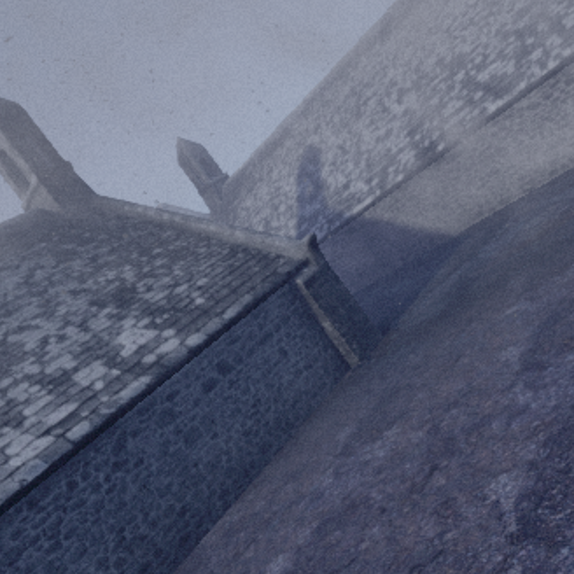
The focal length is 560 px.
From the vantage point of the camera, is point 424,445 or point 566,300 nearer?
point 424,445

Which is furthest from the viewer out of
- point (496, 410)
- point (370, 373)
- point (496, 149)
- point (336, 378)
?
point (496, 149)

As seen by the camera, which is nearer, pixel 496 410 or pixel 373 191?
pixel 496 410

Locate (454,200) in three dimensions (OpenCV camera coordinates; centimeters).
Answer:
(615, -312, 2104)

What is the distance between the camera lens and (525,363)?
313 inches

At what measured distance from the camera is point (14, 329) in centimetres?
1218

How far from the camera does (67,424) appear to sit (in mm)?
9660

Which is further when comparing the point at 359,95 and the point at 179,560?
the point at 359,95

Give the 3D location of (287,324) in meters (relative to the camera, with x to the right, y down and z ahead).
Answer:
(0.02, 0.93, 13.39)

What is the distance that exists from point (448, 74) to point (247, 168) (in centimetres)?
1508

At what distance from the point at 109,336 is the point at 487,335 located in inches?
299

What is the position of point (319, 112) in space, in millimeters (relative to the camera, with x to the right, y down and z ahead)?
(1602, -8530, 28651)

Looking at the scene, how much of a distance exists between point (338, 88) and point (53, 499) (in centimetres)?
2378

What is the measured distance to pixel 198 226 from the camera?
15.9 m

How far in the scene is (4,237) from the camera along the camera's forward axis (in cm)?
1619

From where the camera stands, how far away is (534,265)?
464 inches

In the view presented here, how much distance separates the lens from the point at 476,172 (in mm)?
20111

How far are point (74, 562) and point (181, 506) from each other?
2063 mm

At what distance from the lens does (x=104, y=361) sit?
11.1 metres

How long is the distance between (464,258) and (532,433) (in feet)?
36.7

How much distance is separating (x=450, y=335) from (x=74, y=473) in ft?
24.7

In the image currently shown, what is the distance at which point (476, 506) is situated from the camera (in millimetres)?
5676

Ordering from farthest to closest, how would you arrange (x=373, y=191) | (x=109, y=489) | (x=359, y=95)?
(x=359, y=95) > (x=373, y=191) > (x=109, y=489)
